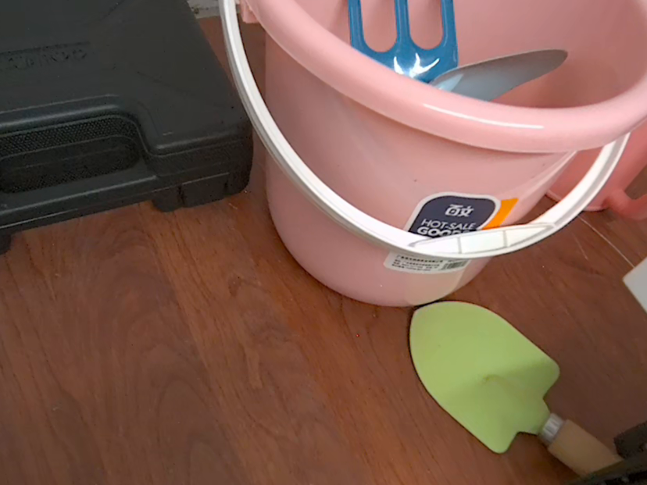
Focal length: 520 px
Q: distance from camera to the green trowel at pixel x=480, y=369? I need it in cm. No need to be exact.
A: Approximately 34 centimetres.
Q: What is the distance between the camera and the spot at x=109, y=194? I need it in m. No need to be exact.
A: Approximately 0.34 metres.
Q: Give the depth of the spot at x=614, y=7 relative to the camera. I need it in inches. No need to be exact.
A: Approximately 12 inches.
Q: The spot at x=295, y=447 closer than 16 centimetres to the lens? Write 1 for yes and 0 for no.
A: 0
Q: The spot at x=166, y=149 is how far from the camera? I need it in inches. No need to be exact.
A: Approximately 13 inches.
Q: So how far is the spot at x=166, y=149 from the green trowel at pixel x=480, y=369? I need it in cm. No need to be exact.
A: Approximately 24 centimetres.
